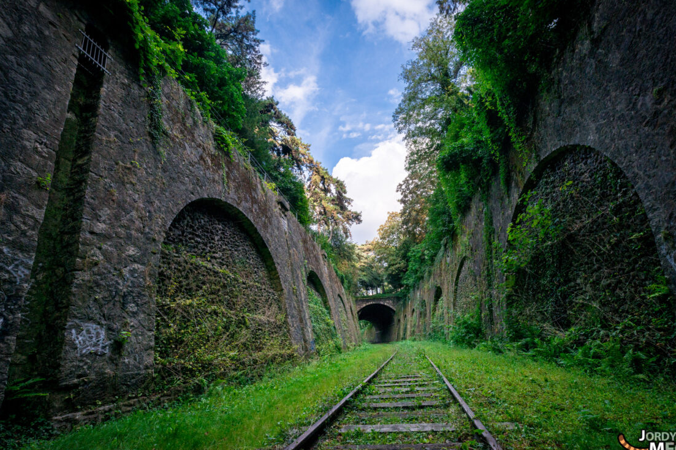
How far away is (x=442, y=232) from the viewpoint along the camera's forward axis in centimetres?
2063

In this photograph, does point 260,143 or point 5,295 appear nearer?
point 5,295

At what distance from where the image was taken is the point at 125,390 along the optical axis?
4.83 meters

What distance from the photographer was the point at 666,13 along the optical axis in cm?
432

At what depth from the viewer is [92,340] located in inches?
178

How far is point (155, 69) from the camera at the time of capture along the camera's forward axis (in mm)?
6528

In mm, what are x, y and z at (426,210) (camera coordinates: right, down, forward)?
(7794, -1296, 26871)

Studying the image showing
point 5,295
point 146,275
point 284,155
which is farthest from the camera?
point 284,155

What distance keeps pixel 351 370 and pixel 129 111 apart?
7.79 meters

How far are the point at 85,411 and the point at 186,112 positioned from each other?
20.9 ft

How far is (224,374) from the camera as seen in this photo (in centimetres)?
707

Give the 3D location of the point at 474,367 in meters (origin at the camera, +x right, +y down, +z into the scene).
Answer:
(3.20, 3.32, 7.21)

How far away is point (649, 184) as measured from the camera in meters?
4.67

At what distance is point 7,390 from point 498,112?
1204 centimetres

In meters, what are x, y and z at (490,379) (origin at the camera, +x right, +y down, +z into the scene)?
(2.80, 2.82, 5.65)

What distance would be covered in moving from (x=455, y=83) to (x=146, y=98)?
60.0ft

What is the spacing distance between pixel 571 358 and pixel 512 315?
331 centimetres

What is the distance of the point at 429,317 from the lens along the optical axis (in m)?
24.7

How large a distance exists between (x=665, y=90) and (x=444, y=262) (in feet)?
57.3

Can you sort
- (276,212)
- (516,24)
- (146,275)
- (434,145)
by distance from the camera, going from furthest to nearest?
(434,145) → (276,212) → (516,24) → (146,275)

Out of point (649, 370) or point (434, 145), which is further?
point (434, 145)

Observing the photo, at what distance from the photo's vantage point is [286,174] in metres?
18.7

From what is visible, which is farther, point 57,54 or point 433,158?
point 433,158
